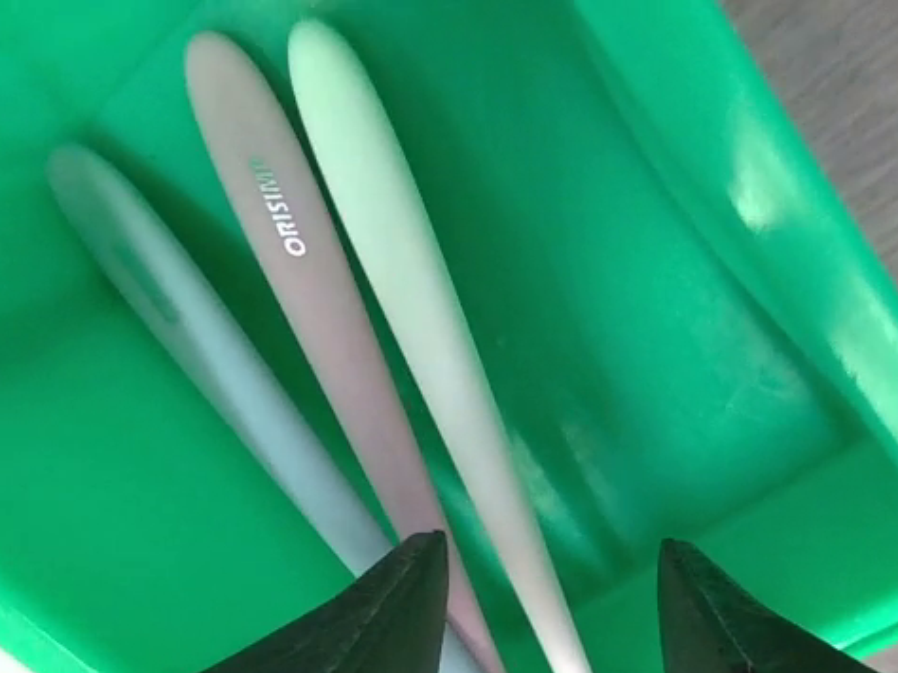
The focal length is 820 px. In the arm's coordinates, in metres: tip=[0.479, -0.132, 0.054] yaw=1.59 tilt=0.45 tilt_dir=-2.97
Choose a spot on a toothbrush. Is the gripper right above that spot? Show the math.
Toothbrush: pixel (366, 175)
Going straight down, the gripper lands at: (547, 544)
Gap right in the picture ≈ -0.030 m
Gap up in the picture ≈ 0.065 m
Picture right, in the arm's axes = (cos(yaw), sin(yaw)) = (cos(1.59), sin(1.59)) = (-0.019, 1.000)
Picture up, in the arm's axes = (-sin(yaw), cos(yaw)) = (-1.000, -0.019)
Move = gap right × picture right + gap up × picture up = -0.030 × (-0.019, 1.000) + 0.065 × (-1.000, -0.019) = (-0.064, -0.031) m
Target = tip + move = (0.479, -0.132) + (-0.064, -0.031) = (0.415, -0.163) m
Length of the move = √((-0.064)² + (-0.031)²) = 0.071 m
Lined up (within 0.02 m)? 0.071 ≥ 0.02, so no
